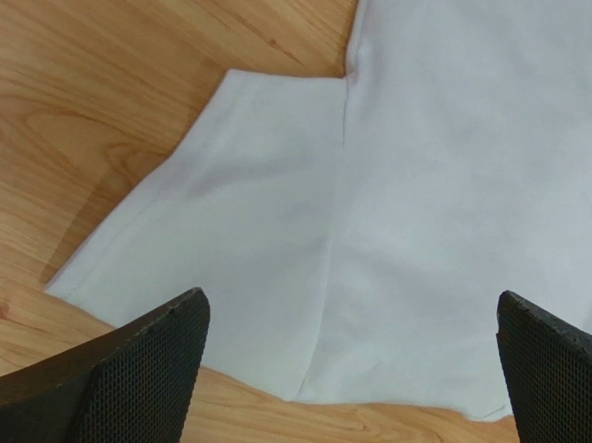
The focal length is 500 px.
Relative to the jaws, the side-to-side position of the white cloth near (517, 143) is 11.4 cm right.
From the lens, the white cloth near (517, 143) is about 35.1 cm away.
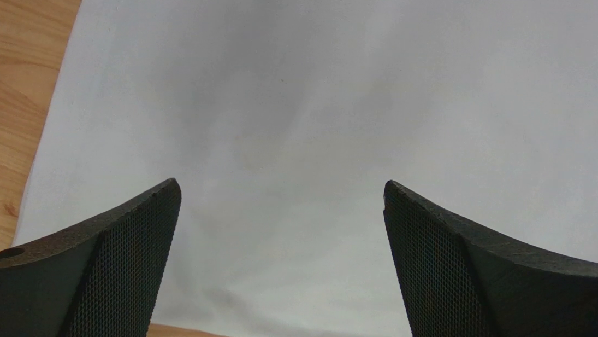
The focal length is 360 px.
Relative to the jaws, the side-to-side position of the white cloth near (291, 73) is 0.5 cm right.
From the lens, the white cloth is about 20.7 cm away.
